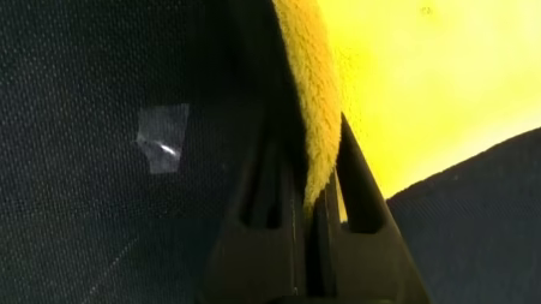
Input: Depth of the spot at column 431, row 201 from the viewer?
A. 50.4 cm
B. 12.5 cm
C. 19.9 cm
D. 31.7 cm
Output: C. 19.9 cm
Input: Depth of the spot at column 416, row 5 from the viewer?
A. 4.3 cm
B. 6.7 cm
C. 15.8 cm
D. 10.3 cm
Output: C. 15.8 cm
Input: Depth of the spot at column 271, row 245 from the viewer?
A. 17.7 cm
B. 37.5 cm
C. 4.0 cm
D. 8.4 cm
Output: D. 8.4 cm
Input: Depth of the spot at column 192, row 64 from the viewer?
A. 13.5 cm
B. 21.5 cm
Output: A. 13.5 cm
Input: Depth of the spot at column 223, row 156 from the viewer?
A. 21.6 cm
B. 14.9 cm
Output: B. 14.9 cm
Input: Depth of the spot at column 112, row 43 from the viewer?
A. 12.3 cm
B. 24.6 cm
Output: A. 12.3 cm
